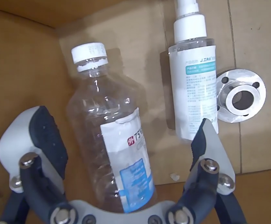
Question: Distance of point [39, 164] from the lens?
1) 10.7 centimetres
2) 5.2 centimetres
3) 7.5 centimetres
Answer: 3

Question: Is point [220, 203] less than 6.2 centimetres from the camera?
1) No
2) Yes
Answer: 1

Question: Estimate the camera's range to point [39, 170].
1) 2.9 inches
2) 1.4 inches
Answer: 1

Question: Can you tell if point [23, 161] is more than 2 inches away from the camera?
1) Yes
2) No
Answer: 1

